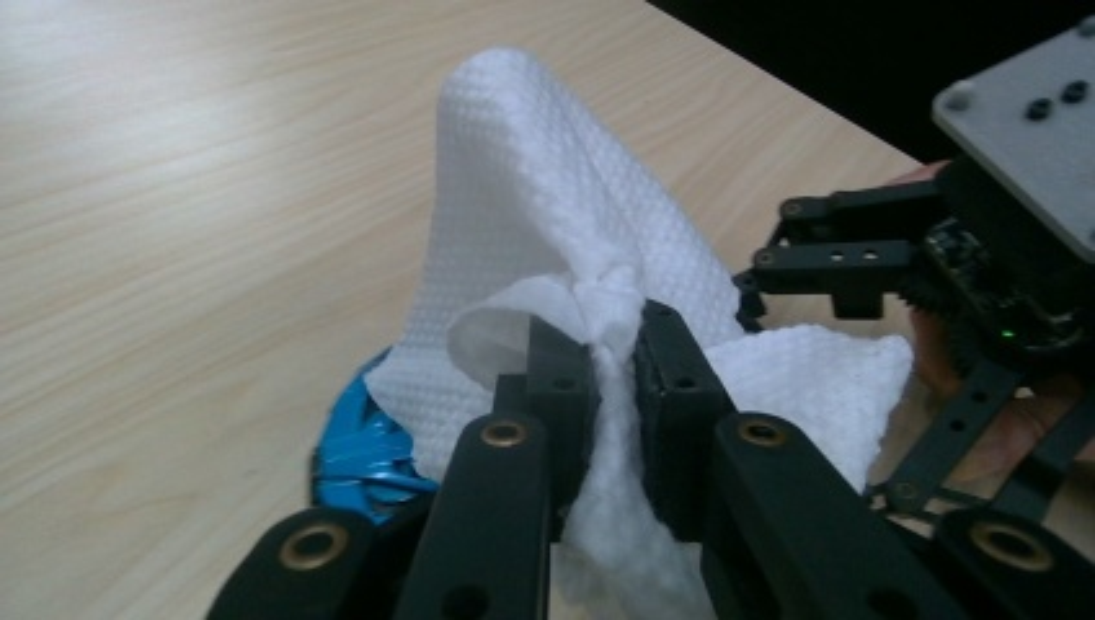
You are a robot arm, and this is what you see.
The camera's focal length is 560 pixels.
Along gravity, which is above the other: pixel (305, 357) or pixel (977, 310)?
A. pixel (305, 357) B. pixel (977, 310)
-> B
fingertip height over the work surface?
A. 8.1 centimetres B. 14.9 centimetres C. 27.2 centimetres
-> A
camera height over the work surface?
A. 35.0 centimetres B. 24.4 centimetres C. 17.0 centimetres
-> C
